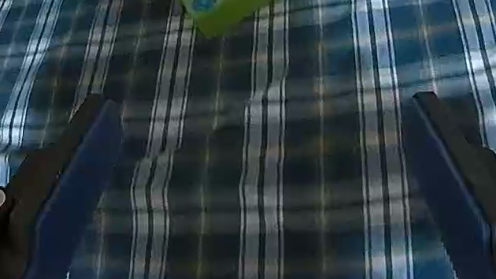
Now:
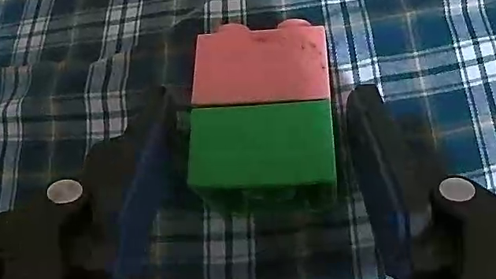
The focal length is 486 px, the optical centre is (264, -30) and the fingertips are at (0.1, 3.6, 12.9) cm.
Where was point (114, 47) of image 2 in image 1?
[159, 146]
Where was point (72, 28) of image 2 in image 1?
[119, 122]
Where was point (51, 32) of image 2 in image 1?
[100, 124]
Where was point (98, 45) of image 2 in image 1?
[143, 142]
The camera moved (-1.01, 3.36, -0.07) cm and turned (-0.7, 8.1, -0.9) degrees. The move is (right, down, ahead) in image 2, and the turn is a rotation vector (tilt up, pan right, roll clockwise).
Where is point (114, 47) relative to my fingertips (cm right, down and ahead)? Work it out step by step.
Same point in image 1: (159, 146)
Lens distortion: too large to triangulate
Depth ≈ 15.8 cm
Right of the camera ≈ -5.1 cm
Down from the camera ≈ 2.6 cm
From the fingertips = (right, down, depth) - fingertips = (-5.1, 2.6, 15.8) - (0.1, 3.6, 12.9) = (-5.2, -1.0, 2.9) cm
Is that point where the fingertips would close? no
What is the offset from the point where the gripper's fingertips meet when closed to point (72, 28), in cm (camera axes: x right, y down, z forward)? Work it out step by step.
Same point in image 1: (119, 122)
Lens distortion: large, but it mostly cancels out here
With the camera's turn undone = (119, 122) rotated by (0.7, -8.1, 0.9) degrees = (39, 121)
Shift in y = 121 - 28 = 93 px
Pixels from centre = 121 - (-30) = 151 px
Depth = (focal length * move down - pixels from centre * move ahead) / shift = (486 * 3.36 - 151 * (-0.07)) / 93 = (1632.96 - (-10.57)) / 93 = 1643.53 / 93 = 17.7 cm
Right of the camera ≈ -7.4 cm
Down from the camera ≈ 2.2 cm
From the fingertips = (right, down, depth) - fingertips = (-7.4, 2.2, 17.7) - (0.1, 3.6, 12.9) = (-7.5, -1.4, 4.8) cm
Is that point where the fingertips would close? no
